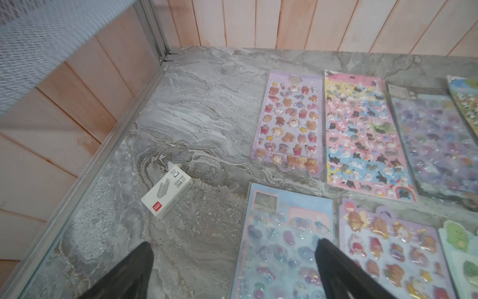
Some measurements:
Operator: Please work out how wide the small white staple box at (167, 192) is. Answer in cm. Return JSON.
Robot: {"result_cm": 3.3}
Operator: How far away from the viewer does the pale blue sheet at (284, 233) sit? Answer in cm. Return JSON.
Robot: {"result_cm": 18.1}
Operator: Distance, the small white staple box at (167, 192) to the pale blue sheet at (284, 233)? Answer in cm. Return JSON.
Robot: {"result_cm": 14.1}
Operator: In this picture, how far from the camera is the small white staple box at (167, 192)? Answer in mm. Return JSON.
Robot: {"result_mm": 200}
